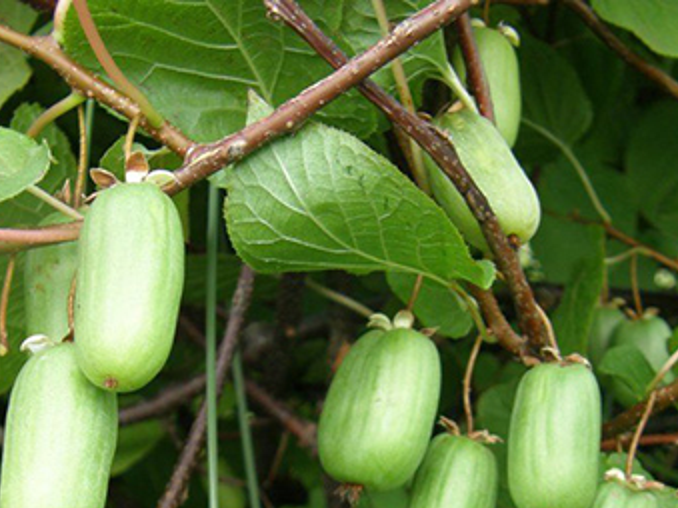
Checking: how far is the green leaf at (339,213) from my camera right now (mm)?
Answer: Around 240 mm
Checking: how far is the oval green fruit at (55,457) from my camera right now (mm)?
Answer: Around 220 mm
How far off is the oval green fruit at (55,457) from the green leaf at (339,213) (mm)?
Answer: Around 54 mm
